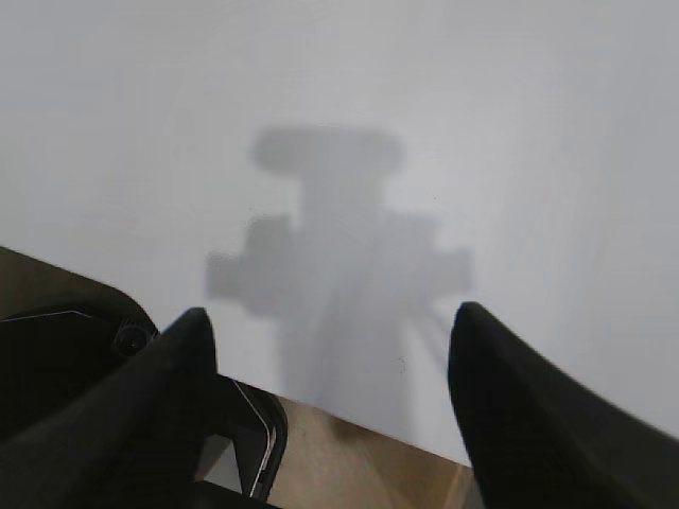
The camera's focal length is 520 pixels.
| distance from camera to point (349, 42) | 325 millimeters |
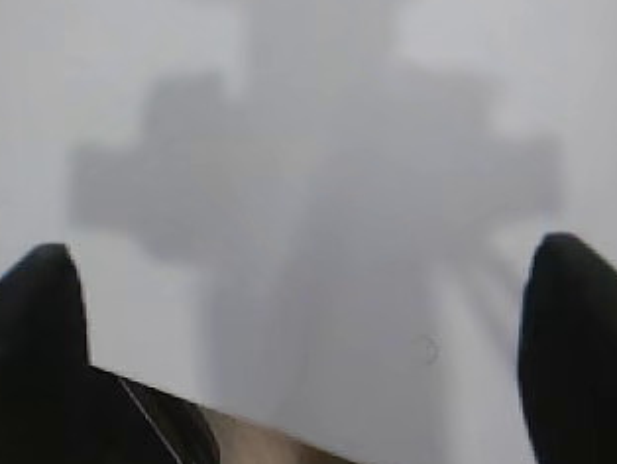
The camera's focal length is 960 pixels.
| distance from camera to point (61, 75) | 298 millimeters |
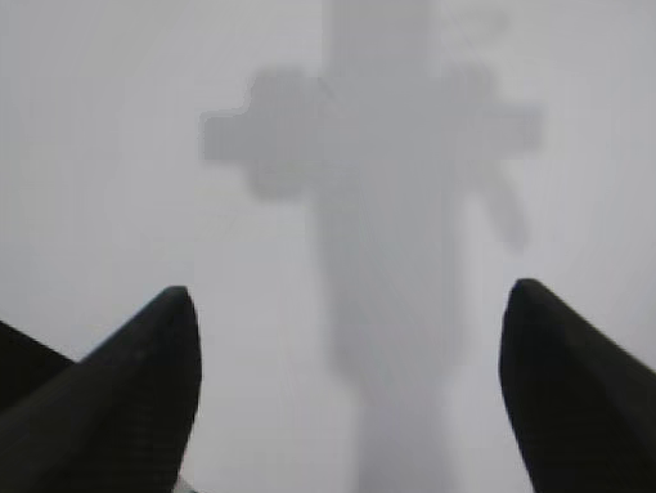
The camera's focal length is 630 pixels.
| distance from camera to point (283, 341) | 279 millimeters |
